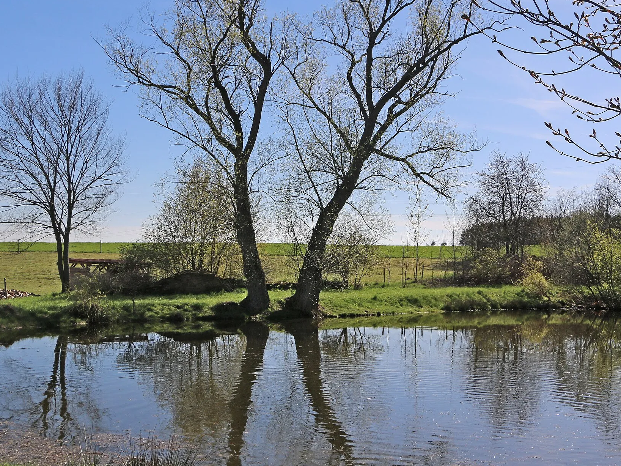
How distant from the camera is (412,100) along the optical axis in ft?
73.1

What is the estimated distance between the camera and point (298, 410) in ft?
33.8

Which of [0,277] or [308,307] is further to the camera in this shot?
[0,277]

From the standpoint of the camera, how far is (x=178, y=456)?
6.92 meters

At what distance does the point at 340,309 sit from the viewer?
85.2 feet

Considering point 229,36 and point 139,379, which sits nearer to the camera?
point 139,379

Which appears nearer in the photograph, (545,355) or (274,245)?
(545,355)

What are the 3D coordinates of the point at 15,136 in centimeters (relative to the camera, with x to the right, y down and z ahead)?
(-1391, -453, 2604)

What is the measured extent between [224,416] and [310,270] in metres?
13.6

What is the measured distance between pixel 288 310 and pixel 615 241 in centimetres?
1877

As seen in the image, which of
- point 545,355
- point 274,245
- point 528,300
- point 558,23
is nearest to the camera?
point 558,23

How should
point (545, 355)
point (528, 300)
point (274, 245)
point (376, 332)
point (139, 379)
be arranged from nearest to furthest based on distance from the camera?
point (139, 379) < point (545, 355) < point (376, 332) < point (274, 245) < point (528, 300)

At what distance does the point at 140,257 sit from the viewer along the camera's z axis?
2824cm

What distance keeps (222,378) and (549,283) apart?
84.4ft

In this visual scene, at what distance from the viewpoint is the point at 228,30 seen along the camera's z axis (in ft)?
72.3

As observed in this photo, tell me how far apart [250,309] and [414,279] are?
17713mm

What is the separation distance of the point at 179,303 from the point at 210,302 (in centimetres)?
137

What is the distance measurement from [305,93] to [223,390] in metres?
14.8

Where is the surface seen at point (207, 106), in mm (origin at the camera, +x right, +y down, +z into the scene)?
(-4183, -5150, 22361)

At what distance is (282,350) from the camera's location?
1707 cm

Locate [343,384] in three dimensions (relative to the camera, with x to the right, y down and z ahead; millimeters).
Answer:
(766, 3501, 12551)

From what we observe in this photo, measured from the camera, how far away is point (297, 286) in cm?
2432

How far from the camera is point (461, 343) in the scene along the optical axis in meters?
18.8
